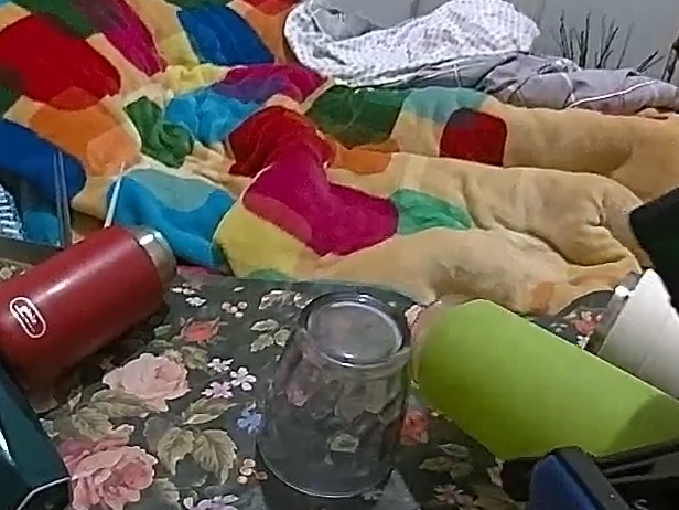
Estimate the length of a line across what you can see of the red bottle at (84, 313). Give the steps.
Actual size ≈ 5.8 cm
Endpoints: (48, 259), (105, 345)
Size in the image = sqrt((105 - 48)^2 + (345 - 259)^2) = 103 px
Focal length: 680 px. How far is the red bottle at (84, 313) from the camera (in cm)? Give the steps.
Depth = focal length * actual size / size in the image = 680 * 5.8 / 103 = 38.3 cm
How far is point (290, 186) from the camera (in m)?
0.675
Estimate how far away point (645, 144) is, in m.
0.703
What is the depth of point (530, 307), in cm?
61.3
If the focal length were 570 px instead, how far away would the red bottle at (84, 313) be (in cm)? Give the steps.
Depth = focal length * actual size / size in the image = 570 * 5.8 / 103 = 32.1 cm
